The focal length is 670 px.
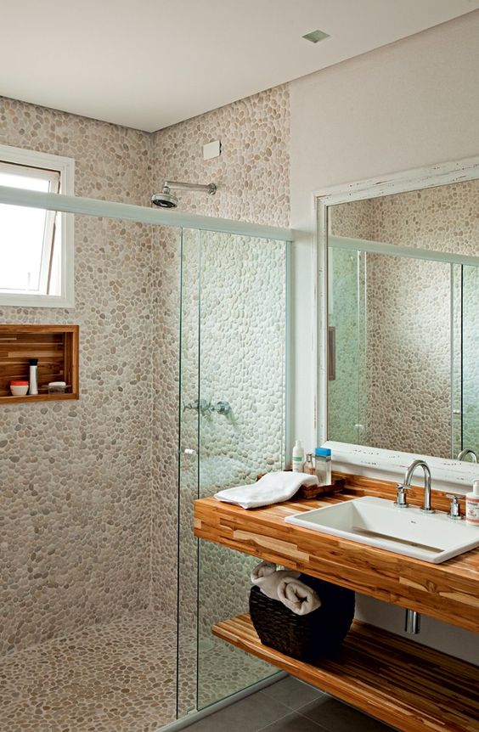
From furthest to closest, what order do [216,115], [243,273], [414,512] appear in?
[216,115] → [243,273] → [414,512]

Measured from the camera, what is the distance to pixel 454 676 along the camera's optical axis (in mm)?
2361

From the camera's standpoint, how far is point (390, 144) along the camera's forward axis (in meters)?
2.65

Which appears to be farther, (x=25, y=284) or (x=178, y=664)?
(x=25, y=284)

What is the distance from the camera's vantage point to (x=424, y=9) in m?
2.33

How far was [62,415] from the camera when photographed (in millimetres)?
3471

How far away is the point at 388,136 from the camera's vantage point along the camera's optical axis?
2.66m

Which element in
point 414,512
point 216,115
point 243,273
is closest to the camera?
point 414,512

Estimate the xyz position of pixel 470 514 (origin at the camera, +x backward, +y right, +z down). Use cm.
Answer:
(-227, 78, 50)

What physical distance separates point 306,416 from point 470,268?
99 centimetres

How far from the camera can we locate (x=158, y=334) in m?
3.86

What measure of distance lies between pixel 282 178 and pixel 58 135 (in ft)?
4.02

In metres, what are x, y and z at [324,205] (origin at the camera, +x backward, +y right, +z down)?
(-2.93, 0.37, -0.70)

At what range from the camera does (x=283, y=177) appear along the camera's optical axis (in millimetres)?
3115

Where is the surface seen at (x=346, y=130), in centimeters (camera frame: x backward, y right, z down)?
(-282, 45, -99)

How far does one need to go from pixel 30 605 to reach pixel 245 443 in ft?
4.80

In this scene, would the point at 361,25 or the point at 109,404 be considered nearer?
the point at 361,25

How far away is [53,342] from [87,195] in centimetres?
82

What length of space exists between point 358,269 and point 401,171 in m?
0.43

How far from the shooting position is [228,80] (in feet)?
9.85

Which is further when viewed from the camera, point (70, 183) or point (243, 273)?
point (70, 183)

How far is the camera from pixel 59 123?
11.4 feet

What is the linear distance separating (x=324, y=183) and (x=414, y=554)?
5.41ft
